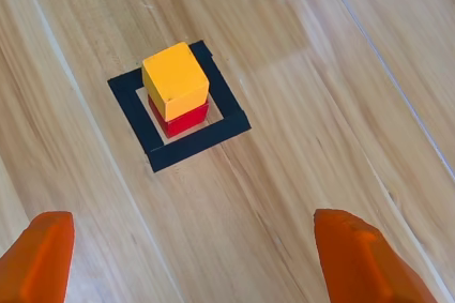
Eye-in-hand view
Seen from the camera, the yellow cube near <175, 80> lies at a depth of 31.8 cm.
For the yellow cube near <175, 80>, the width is 4.5 cm.
